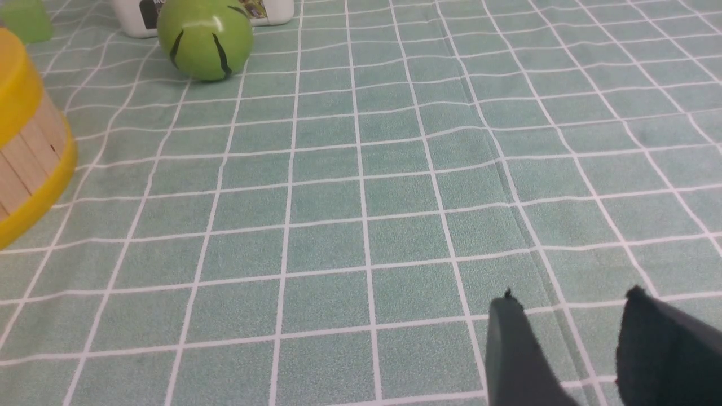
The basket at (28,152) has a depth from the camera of 32 centimeters.
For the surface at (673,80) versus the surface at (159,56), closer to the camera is the surface at (673,80).
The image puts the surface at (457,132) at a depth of 38 centimeters.
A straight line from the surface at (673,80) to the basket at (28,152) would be 47 centimeters long.
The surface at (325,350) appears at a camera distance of 25 centimeters.
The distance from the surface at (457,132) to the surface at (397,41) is 16 centimeters.
